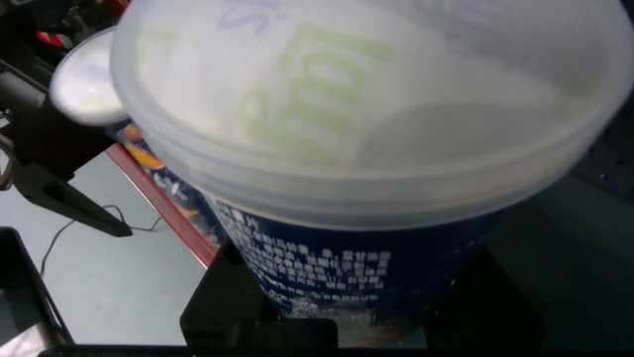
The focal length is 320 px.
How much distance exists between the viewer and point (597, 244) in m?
0.27

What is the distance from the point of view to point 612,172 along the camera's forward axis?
0.29 metres

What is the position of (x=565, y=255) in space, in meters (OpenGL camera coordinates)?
(0.207, -0.063, -0.266)

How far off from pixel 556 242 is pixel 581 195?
60 millimetres

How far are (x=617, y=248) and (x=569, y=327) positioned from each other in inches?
3.41

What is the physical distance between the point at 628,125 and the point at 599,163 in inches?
1.72

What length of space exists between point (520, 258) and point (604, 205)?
0.10 metres

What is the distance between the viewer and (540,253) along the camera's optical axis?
268mm

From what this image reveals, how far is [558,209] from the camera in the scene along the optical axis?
11.39 inches

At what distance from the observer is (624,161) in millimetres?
279

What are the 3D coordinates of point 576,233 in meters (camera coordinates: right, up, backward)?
(0.224, -0.047, -0.275)

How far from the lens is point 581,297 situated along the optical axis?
247 millimetres

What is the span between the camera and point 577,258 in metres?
0.26

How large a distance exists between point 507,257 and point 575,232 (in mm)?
66

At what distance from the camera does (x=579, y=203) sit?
0.954ft

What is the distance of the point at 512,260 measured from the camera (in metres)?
0.27

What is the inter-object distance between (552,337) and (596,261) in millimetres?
79

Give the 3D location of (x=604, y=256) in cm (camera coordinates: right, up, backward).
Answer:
(23.7, -6.3, -26.3)
